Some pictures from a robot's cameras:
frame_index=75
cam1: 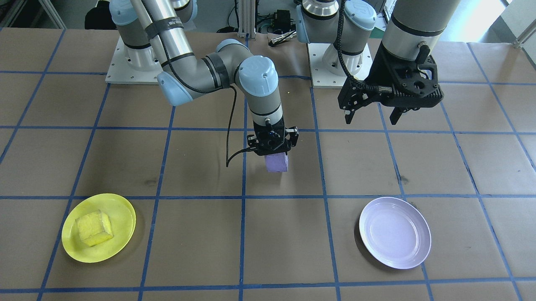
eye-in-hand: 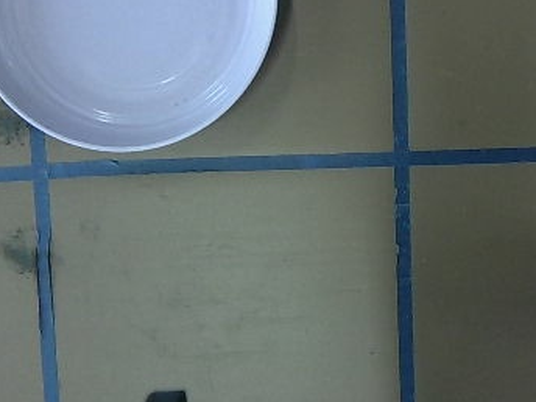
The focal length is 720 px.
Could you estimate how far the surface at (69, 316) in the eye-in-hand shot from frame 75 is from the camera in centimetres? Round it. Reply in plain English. The picture puts the surface at (69, 316) in the eye-in-hand shot from frame 75 at a depth of 51 centimetres.
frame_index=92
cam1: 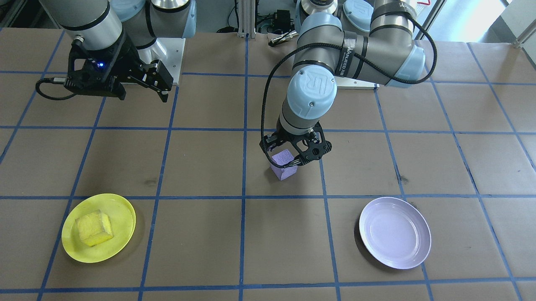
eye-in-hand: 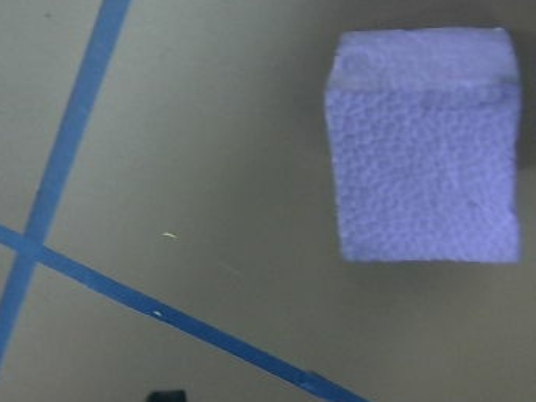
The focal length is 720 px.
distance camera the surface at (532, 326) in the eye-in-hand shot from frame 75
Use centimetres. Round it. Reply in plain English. The depth at the surface at (532, 326) in the eye-in-hand shot from frame 75 is 47 centimetres.
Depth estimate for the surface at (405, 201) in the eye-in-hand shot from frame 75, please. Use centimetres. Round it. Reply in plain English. The surface at (405, 201) in the eye-in-hand shot from frame 75 has a depth from the camera of 47 centimetres.
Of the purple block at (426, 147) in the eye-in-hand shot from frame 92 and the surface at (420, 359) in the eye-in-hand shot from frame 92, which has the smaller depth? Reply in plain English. Between the purple block at (426, 147) in the eye-in-hand shot from frame 92 and the surface at (420, 359) in the eye-in-hand shot from frame 92, the one more in the foreground is the purple block at (426, 147) in the eye-in-hand shot from frame 92.
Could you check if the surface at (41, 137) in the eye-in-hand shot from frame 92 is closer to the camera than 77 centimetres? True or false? true
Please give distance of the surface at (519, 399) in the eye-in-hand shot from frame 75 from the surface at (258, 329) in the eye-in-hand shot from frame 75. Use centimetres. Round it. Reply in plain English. The real-world distance between the surface at (519, 399) in the eye-in-hand shot from frame 75 and the surface at (258, 329) in the eye-in-hand shot from frame 75 is approximately 18 centimetres.
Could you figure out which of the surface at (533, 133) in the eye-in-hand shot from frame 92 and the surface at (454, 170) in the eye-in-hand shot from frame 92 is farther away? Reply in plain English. Comparing the surface at (533, 133) in the eye-in-hand shot from frame 92 with the surface at (454, 170) in the eye-in-hand shot from frame 92, the object at greater depth is the surface at (533, 133) in the eye-in-hand shot from frame 92.
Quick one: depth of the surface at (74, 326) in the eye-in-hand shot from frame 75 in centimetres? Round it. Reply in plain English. Looking through the camera, the surface at (74, 326) in the eye-in-hand shot from frame 75 is about 51 centimetres away.
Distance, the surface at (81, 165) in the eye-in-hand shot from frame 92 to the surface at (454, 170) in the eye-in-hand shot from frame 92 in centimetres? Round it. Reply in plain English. Taking depth into account, the surface at (81, 165) in the eye-in-hand shot from frame 92 and the surface at (454, 170) in the eye-in-hand shot from frame 92 are 17 centimetres apart.
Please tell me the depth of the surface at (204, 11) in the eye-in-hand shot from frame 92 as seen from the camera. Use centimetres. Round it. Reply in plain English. Measured from the camera, the surface at (204, 11) in the eye-in-hand shot from frame 92 is 26 centimetres away.
